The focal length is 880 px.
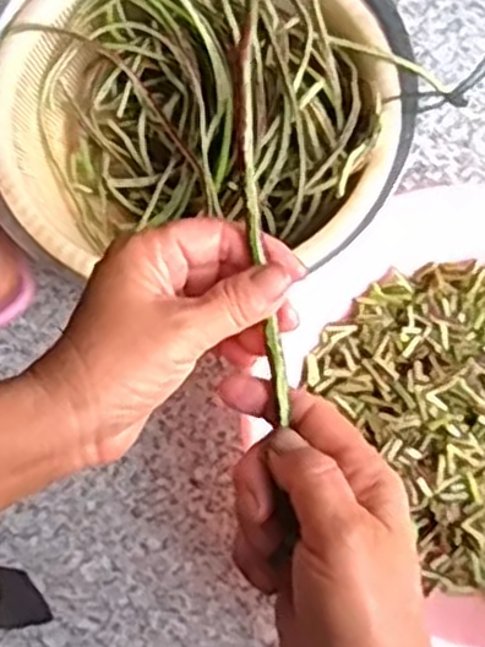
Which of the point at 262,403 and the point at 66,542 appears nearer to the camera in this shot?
the point at 262,403

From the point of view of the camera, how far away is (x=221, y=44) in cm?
68.5

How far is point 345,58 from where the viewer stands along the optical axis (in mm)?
670

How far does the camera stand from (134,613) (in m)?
0.690

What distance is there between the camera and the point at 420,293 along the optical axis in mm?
719

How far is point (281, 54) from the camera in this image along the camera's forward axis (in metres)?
0.672

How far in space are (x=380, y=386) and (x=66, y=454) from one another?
0.396 metres

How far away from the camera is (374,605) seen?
32.2cm

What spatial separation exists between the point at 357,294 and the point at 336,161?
0.409ft

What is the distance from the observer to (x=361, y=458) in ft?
1.165

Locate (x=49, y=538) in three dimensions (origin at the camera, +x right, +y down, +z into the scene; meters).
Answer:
(-0.151, 0.164, 0.703)

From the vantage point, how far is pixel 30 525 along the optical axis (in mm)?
704

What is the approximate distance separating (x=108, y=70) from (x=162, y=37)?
0.188 ft

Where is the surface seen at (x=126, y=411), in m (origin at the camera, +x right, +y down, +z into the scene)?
(-0.045, 0.033, 0.343)

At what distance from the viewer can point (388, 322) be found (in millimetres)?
715

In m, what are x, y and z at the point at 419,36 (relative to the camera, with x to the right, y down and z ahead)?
(0.165, -0.268, 0.805)

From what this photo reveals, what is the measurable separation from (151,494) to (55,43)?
1.225 ft

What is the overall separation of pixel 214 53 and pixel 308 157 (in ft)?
0.388

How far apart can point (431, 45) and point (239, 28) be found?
21.6 cm
